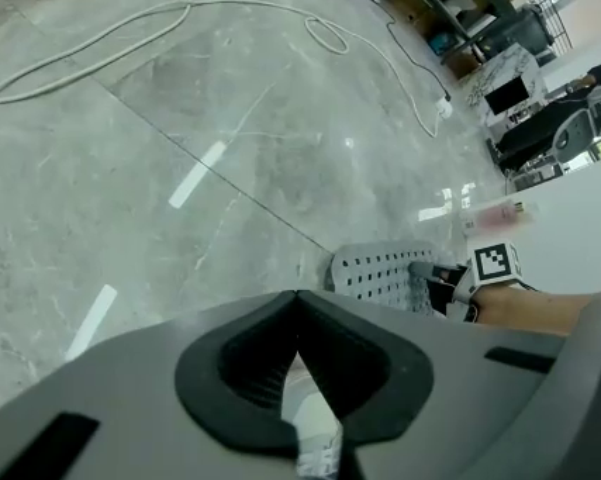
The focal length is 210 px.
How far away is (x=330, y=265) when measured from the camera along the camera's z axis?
0.324m

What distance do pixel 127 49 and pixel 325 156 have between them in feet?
1.244

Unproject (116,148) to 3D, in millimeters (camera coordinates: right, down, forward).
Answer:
(-220, -96, 184)

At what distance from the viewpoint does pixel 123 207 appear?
0.191 meters

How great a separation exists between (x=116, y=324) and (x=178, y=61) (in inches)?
14.54

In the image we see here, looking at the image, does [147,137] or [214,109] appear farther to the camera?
[214,109]

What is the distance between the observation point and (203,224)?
0.240 m

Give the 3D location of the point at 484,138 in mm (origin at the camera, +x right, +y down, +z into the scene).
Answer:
(1782, -849, 1506)

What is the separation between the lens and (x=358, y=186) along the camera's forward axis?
1.272 ft

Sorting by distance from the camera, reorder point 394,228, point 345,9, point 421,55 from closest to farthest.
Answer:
point 394,228, point 345,9, point 421,55

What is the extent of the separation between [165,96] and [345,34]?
2.145ft

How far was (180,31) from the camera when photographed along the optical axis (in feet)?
0.724

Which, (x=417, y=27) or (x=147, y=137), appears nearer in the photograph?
(x=147, y=137)

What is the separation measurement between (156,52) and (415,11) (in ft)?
8.558

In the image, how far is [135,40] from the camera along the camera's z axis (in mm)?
181

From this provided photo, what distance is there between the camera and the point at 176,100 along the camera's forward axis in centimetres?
22.4

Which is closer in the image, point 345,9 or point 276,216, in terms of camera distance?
point 276,216

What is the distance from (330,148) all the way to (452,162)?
686 mm

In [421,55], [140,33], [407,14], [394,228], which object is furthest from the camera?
[407,14]

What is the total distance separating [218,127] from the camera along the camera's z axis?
25.6 centimetres

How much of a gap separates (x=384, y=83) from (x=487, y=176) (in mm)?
1137

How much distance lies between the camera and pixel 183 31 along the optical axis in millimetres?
223

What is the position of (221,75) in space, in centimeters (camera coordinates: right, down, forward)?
(-12.8, -26.0, 26.1)
